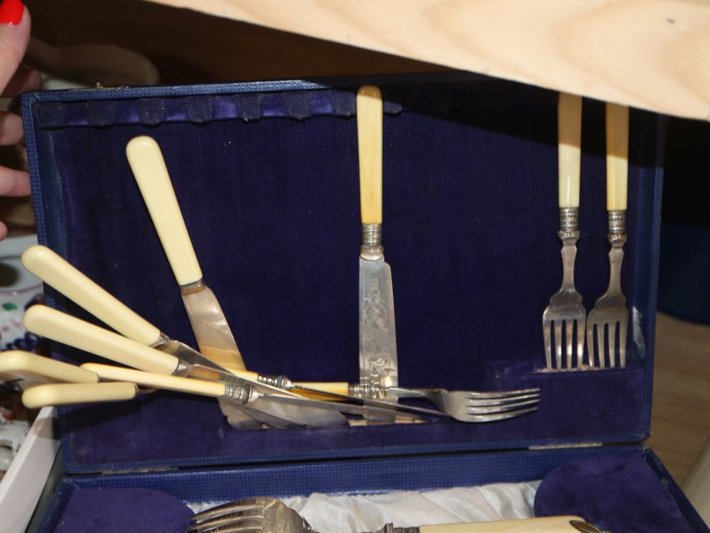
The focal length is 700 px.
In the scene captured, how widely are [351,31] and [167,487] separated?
45 centimetres

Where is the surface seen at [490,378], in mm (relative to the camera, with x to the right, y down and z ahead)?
(124, 102, 636)

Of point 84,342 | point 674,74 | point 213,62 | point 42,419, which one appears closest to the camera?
point 674,74

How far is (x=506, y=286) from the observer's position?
24.5 inches

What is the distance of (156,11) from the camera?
3.10ft

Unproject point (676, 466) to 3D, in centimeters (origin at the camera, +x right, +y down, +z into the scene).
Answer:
(37, 23, 79)

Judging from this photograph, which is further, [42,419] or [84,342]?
[42,419]

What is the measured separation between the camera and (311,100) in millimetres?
543

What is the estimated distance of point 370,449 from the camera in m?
0.63

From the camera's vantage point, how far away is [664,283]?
3.21 ft

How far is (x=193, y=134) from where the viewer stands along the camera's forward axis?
56cm

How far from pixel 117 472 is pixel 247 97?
35 cm

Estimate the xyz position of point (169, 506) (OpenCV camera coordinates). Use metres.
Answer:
(-0.16, 0.21, 0.60)

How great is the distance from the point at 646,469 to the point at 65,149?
1.90 feet

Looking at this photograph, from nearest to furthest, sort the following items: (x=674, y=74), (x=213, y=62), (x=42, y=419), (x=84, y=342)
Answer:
(x=674, y=74), (x=84, y=342), (x=42, y=419), (x=213, y=62)

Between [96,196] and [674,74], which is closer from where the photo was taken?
[674,74]

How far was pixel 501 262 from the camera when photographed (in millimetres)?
614

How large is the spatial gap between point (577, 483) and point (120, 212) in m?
0.47

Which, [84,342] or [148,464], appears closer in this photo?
[84,342]

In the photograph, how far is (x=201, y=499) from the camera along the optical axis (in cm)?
64

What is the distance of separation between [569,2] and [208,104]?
291mm

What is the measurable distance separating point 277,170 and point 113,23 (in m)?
0.51

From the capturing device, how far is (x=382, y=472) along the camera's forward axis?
0.64 m
